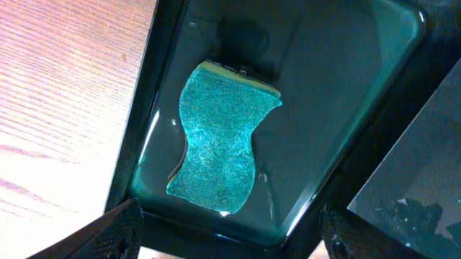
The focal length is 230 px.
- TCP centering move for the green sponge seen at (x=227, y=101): Left by 0.00 m; up by 0.02 m.
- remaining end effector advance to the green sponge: 0.07 m.
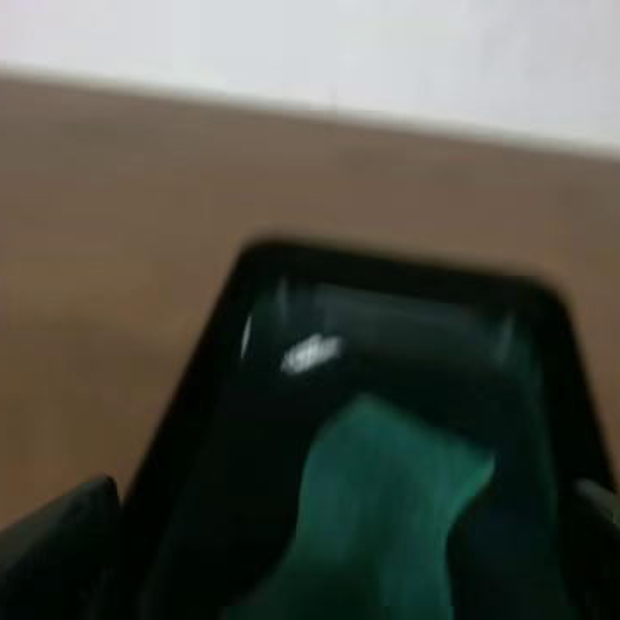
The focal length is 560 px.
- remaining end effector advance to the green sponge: 0.11 m.
